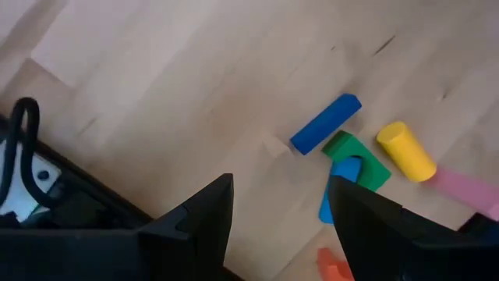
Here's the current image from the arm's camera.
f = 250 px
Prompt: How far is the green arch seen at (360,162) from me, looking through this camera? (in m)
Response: About 0.247 m.

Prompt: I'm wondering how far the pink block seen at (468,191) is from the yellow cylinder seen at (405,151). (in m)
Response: About 0.065 m.

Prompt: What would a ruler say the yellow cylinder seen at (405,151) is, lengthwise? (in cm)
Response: About 6.7 cm.

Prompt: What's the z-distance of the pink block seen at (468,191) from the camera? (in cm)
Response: About 23.2 cm.

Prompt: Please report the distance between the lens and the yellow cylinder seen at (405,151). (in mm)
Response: About 244 mm.

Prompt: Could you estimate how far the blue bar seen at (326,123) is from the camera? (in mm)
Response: About 240 mm.

